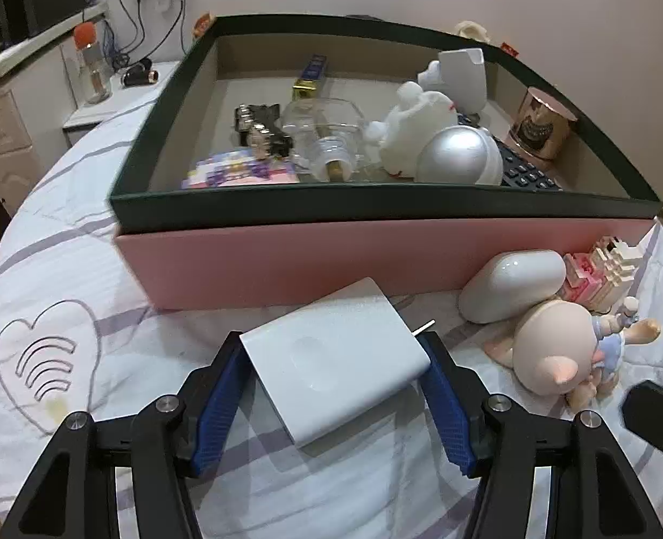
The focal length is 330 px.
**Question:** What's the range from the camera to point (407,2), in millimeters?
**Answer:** It's about 784 millimeters away.

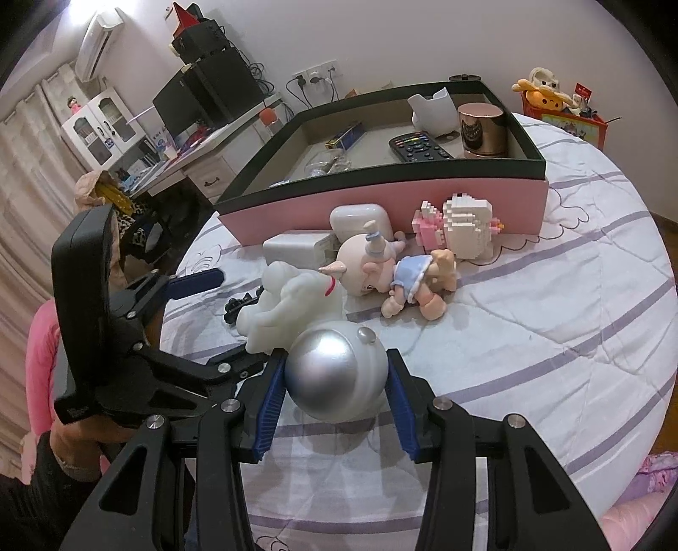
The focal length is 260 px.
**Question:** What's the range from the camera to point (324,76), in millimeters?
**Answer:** It's about 904 millimeters away.

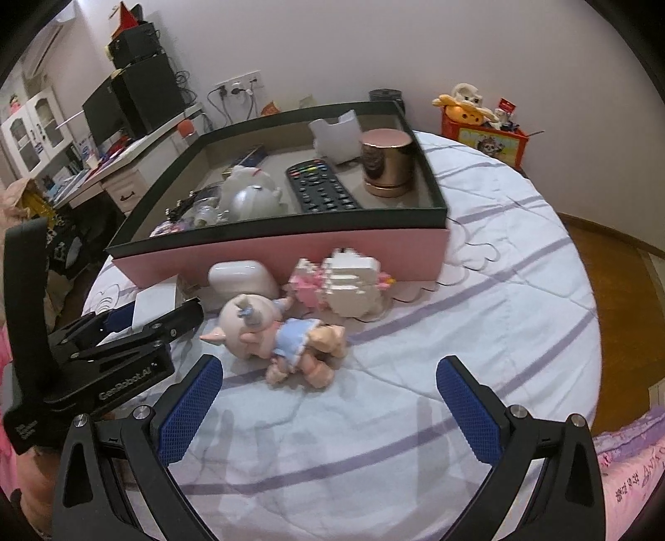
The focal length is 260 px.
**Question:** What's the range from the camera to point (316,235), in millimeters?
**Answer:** It's about 141 millimeters away.

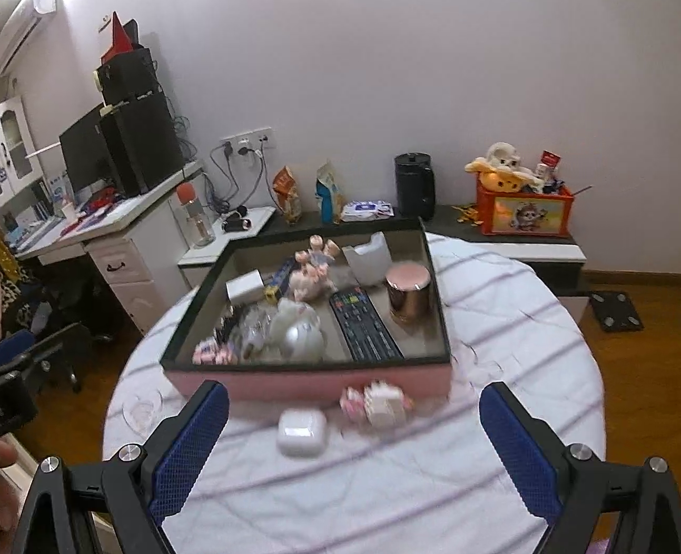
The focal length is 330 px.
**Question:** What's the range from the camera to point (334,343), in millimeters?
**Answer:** It's about 339 millimeters away.

